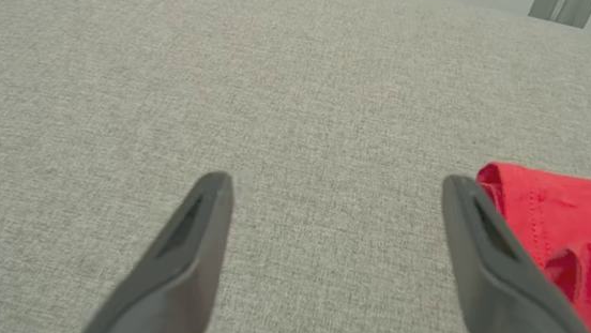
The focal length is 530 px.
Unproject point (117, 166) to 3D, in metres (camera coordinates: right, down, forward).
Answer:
(-0.076, 0.000, 0.230)

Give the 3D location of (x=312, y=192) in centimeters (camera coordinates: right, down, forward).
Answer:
(0.8, 1.1, 22.8)

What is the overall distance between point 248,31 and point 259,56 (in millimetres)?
30

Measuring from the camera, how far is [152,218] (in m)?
0.210

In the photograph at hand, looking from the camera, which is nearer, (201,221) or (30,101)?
(201,221)

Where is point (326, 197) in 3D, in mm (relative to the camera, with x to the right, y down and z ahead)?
(14, 13, 226)

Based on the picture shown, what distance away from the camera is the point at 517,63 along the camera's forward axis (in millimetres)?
332

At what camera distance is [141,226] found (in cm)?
20.8

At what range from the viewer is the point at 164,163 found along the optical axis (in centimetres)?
23.3

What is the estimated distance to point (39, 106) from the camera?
0.838 ft

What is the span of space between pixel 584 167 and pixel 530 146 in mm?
28

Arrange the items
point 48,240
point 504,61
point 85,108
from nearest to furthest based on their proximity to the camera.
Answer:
point 48,240 → point 85,108 → point 504,61

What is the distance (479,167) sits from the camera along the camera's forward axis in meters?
0.249

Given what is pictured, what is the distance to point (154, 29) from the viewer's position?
0.316 m

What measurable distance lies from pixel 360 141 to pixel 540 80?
5.65 inches

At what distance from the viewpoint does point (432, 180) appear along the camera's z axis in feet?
0.786

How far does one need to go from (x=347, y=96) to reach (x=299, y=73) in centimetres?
3.2

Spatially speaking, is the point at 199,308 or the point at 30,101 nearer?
the point at 199,308

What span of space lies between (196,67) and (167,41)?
0.033 metres

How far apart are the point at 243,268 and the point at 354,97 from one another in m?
0.123

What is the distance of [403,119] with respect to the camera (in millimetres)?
270

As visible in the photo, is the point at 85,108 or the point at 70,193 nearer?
the point at 70,193

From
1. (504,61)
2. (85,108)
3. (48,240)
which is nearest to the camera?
(48,240)
